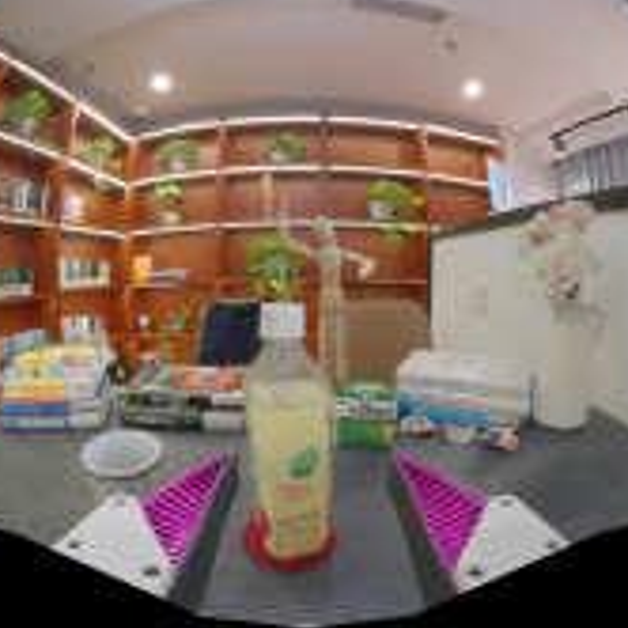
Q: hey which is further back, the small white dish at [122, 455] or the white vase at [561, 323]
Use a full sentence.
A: Between the small white dish at [122, 455] and the white vase at [561, 323], the more distant from the lens is the white vase.
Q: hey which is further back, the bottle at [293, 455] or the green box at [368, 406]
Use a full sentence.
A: Between the bottle at [293, 455] and the green box at [368, 406], the more distant from the lens is the green box.
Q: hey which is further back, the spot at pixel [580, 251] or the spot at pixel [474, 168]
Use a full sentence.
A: Between the spot at pixel [580, 251] and the spot at pixel [474, 168], the more distant from the lens is the spot at pixel [474, 168].
